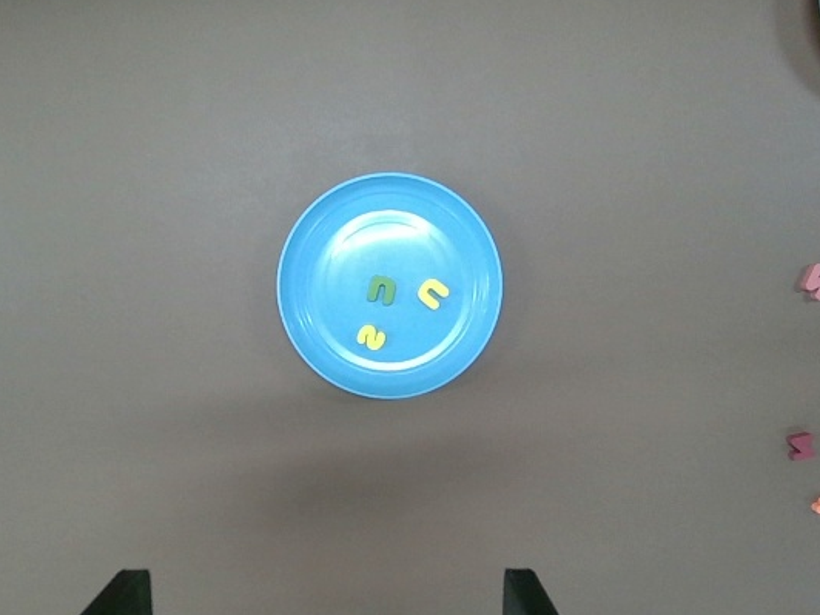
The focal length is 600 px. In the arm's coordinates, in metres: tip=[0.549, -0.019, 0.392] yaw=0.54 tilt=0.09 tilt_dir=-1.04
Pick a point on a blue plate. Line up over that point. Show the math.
Blue plate: pixel (390, 272)
Spot straight below the gripper: (355, 347)
Error right in the picture ~ 0.033 m
Error up in the picture ~ 0.067 m
Picture right, in the arm's axes = (cos(yaw), sin(yaw)) = (cos(0.54), sin(0.54)) = (0.858, 0.514)
Picture up, in the arm's axes = (-sin(yaw), cos(yaw)) = (-0.514, 0.858)
Move = error right * picture right + error up * picture up = 0.033 * (0.858, 0.514) + 0.067 * (-0.514, 0.858) = (-0.006, 0.074) m
New position = tip + move = (0.549, -0.019) + (-0.006, 0.074) = (0.543, 0.055) m
Distance to move = sqrt((-0.006)**2 + 0.074**2) = 0.074 m
Lined up before moving (within 0.02 m)? 0.074 >= 0.02, so no
